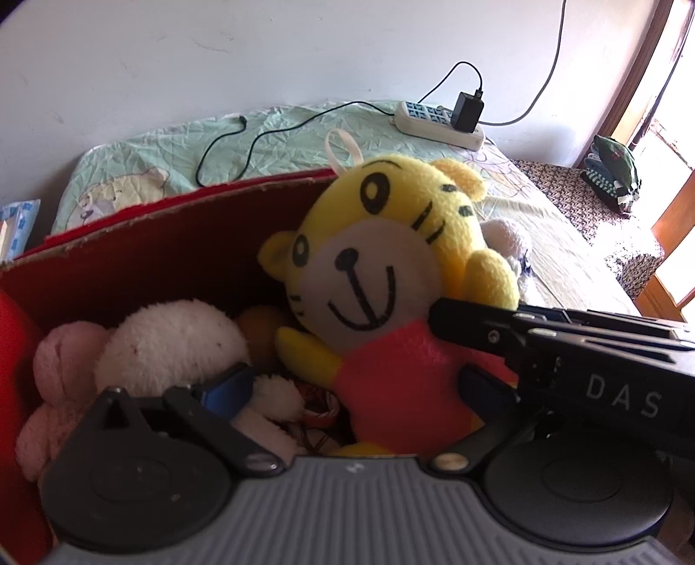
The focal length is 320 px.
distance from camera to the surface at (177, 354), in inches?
The depth is 4.6 in.
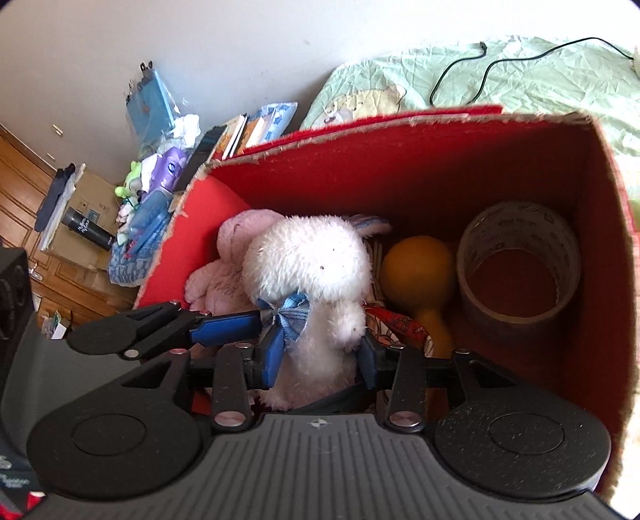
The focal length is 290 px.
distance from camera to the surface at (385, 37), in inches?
The depth is 16.5 in.
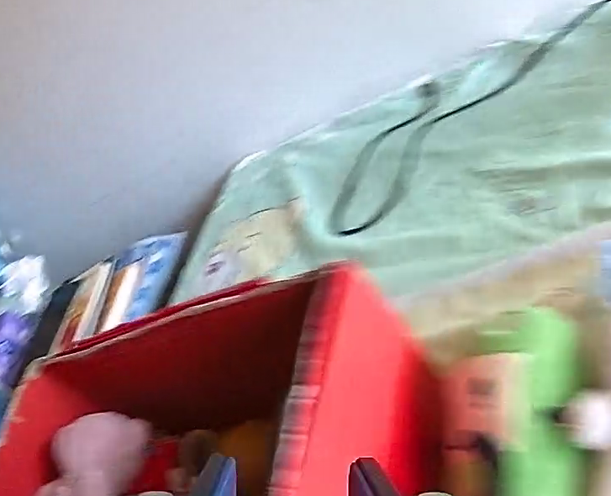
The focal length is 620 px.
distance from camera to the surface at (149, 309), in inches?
The depth is 29.7 in.
